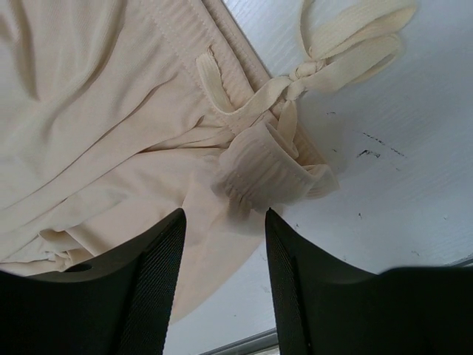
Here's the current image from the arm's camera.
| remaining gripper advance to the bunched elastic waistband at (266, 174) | 0.017 meters |
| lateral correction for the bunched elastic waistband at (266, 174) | right |
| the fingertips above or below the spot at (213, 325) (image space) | above |
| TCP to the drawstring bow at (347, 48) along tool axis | 0.087 meters |
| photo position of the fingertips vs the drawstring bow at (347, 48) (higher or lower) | lower |
